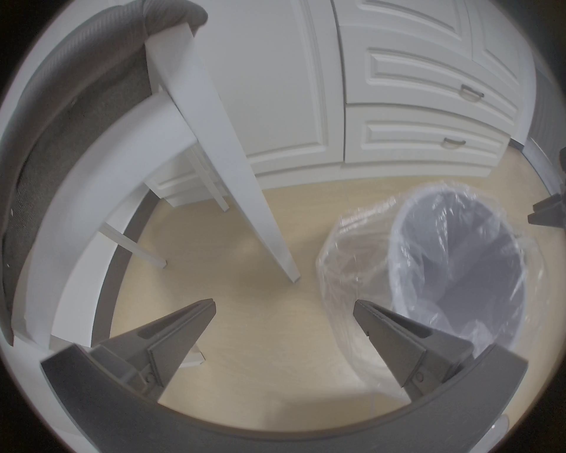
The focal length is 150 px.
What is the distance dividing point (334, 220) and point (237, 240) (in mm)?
303

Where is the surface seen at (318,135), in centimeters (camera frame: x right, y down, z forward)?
(9.7, -25.2, 37.5)

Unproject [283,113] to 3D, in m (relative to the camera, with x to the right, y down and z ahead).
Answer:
(0.001, -0.286, 0.330)

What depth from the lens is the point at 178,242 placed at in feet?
1.752

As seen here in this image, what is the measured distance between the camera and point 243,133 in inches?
14.92

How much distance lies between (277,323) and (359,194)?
1.453ft

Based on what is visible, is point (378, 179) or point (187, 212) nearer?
point (378, 179)

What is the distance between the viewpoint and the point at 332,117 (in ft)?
1.071

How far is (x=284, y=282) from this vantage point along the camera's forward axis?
36.4cm

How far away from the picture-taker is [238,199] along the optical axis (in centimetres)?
12.6

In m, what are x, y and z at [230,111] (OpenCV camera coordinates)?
(-0.133, -0.298, 0.324)

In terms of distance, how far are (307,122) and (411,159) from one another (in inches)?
14.43

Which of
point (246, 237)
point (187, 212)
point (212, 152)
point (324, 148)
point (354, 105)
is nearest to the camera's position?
point (212, 152)

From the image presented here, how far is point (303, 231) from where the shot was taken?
0.434 meters

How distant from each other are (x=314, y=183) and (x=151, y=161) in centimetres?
51.8

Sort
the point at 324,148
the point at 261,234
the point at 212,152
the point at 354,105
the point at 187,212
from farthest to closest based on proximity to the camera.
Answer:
the point at 187,212
the point at 324,148
the point at 354,105
the point at 261,234
the point at 212,152

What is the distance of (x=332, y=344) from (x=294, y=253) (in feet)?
0.781

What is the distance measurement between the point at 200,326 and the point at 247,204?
0.102 m

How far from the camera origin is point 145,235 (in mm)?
627

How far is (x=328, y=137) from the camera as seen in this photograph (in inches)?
14.86

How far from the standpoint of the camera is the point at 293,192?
1.756 ft

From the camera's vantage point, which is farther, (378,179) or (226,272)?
(378,179)

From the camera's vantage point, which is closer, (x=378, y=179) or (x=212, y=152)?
(x=212, y=152)
